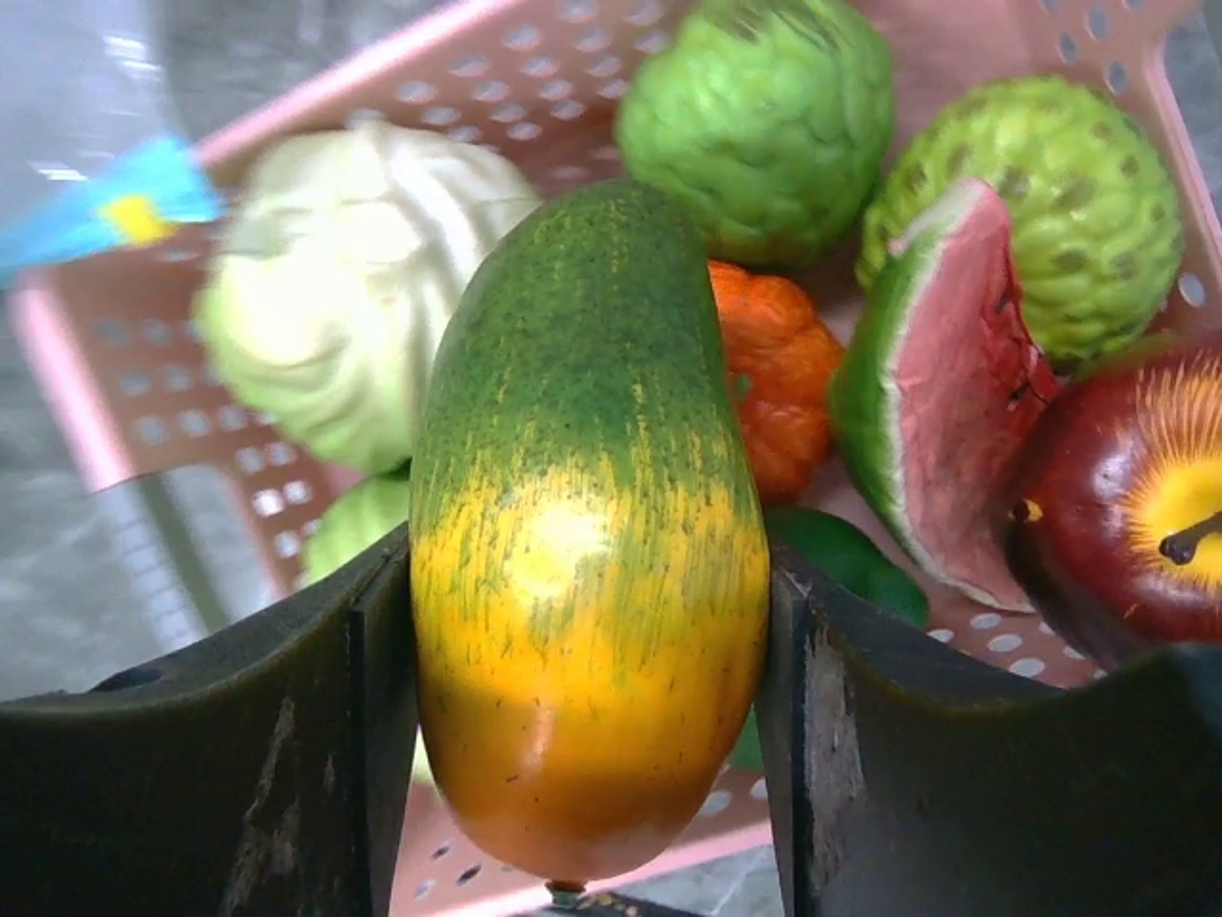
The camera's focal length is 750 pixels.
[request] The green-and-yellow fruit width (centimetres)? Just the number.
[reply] 5
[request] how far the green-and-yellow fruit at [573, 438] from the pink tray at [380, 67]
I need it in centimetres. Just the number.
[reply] 12
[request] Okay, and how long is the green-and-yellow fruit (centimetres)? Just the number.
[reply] 11
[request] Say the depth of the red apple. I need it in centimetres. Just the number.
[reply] 13
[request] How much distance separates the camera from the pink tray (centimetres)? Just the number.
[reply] 17
